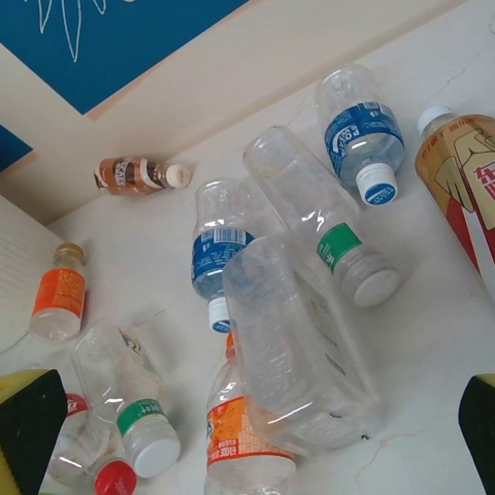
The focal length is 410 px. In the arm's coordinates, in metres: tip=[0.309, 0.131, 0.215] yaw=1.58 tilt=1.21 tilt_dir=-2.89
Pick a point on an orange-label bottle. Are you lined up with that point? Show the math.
Orange-label bottle: pixel (238, 449)
Where the gripper would land, going straight down: below the picture
Offset right in the picture ~ -0.112 m
Offset up in the picture ~ 0.027 m
Picture right, in the arm's axes = (cos(yaw), sin(yaw)) = (cos(1.58), sin(1.58)) = (-0.009, 1.000)
Picture up, in the arm's axes = (-sin(yaw), cos(yaw)) = (-1.000, -0.009)
Move = offset right * picture right + offset up * picture up = -0.112 * (-0.009, 1.000) + 0.027 * (-1.000, -0.009) = (-0.026, -0.112) m
Goal = tip + move = (0.309, 0.131) + (-0.026, -0.112) = (0.283, 0.019) m
Length of the move = sqrt((-0.026)**2 + (-0.112)**2) = 0.115 m
Lined up (within 0.02 m)? 0.115 >= 0.02, so no
